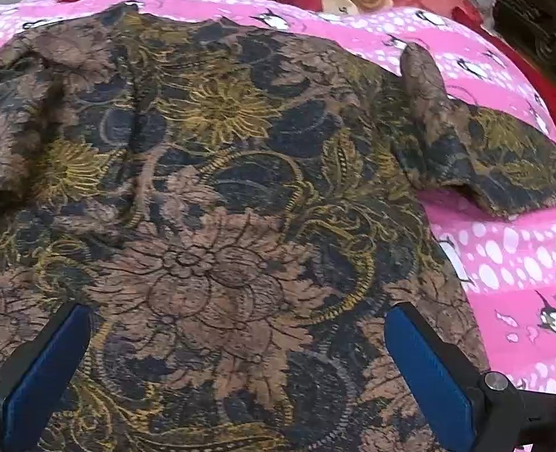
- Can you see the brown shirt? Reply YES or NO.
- YES.
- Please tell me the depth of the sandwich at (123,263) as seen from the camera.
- The camera can't see the sandwich from here.
